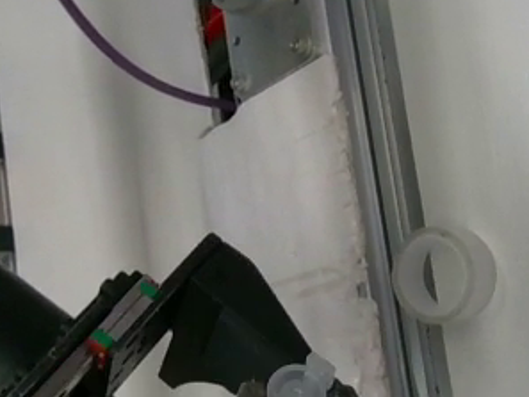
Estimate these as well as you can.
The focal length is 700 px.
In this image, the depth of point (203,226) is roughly 52 cm.
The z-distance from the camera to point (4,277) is 25 cm.
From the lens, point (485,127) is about 35 cm away.
